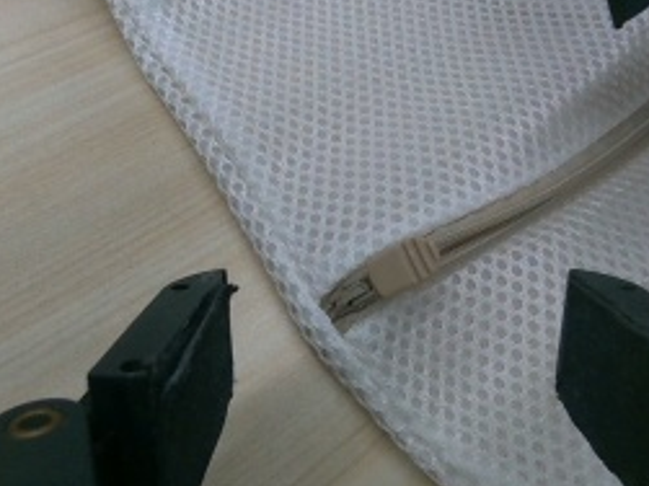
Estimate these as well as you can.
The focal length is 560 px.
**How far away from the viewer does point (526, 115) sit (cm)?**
17.6

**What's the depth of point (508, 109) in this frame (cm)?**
17.7

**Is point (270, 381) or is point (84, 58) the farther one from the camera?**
point (84, 58)

